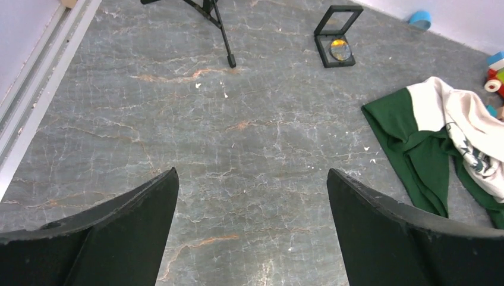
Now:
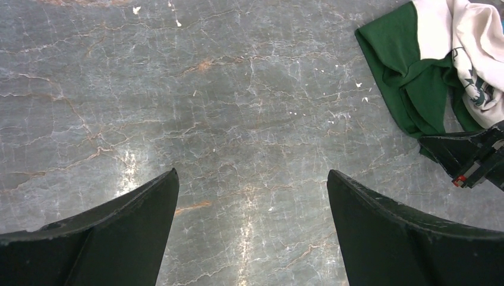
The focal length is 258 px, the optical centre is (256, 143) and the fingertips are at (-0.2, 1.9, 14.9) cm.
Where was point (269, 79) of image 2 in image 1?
[292, 139]
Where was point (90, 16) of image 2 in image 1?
[167, 88]
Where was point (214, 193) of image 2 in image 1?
[241, 228]
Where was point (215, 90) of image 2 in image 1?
[249, 144]
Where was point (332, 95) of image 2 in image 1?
[344, 155]
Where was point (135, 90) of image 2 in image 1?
[189, 140]
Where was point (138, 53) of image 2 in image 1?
[195, 113]
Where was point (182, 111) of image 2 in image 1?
[222, 158]
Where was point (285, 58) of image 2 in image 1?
[304, 124]
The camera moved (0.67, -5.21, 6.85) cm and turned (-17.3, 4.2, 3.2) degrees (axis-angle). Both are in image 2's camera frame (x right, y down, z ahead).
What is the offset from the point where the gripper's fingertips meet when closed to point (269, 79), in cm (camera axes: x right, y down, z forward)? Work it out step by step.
Match in image 1: (292, 139)
Lens distortion: small
Corrected for the turn = (292, 139) rotated by (17.3, -4.2, -3.2) degrees = (272, 57)
Disparity in y = 57 - 79 = -22 px
Pixels from centre = 57 - 143 = -86 px
Depth = (focal length * move down - pixels from centre * move ahead) / disparity = (258 * (-5.21) - (-86) * 6.85) / (-22) = (-1344.18 - (-589.1)) / (-22) = -755.08 / (-22) = 34.3 cm
Right of the camera = (x - centre x) * depth / focal length = (269 - 256) * 34.3 / 258 = 1.7 cm
Down from the camera = (y - centre y) * depth / focal length = (79 - 143) * 34.3 / 258 = -8.5 cm
From the fingertips = (right, down, depth) - fingertips = (1.7, -8.5, 34.3) - (-0.2, 1.9, 14.9) = (1.9, -10.4, 19.4) cm
Would the fingertips close on that exact spot? no
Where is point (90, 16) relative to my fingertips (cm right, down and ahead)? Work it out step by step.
Match in image 1: (167, 88)
Lens distortion: small
Corrected for the turn = (167, 88) rotated by (17.3, -4.2, -3.2) degrees = (127, 1)
Disparity in x = 127 - 90 = 37 px
Pixels from centre = 127 - 256 = -129 px
Depth = (focal length * move right - pixels from centre * move ahead) / disparity = (258 * 0.67 - (-129) * 6.85) / 37 = (172.86 - (-883.65)) / 37 = 1056.51 / 37 = 28.6 cm
Right of the camera ~ -18.6 cm
Down from the camera ~ -14.3 cm
From the fingertips = (right, down, depth) - fingertips = (-18.6, -14.3, 28.6) - (-0.2, 1.9, 14.9) = (-18.4, -16.2, 13.7) cm
Would the fingertips close on that exact spot? no
